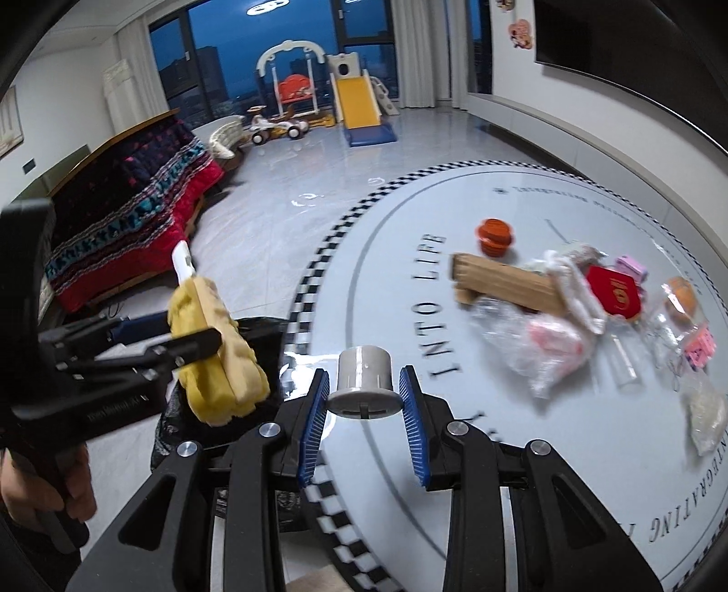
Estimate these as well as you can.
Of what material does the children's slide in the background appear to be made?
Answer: Moulded plastic
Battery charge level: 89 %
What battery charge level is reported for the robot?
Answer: The reported battery charge level is 89 %.
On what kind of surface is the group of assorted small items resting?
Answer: The items are resting on a white table with a black-and-white checkered border.
Is the bag at (268, 337) more remote from the camera than pixel (253, 257)? Reply YES or NO.
Answer: NO
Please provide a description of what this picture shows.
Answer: The picture shows a gripper holding a small pale grey object beside a table with assorted items, while another gripper on the left holds a yellow object and a children's slide and swing stand by the windows in the background.
